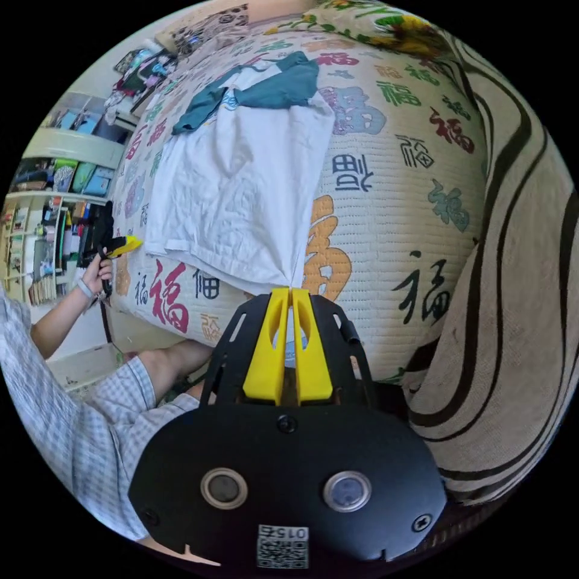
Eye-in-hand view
Does the point at column 164, row 367 or the point at column 388, row 220 sit farther from the camera?
the point at column 164, row 367

Find the real distance, not the image one, between the point at column 241, row 364 and the point at column 186, row 371. Answer in mm.
about 615 mm

How far away from the viewer does the point at column 186, row 371 sit? Answer in mm.
about 504 mm

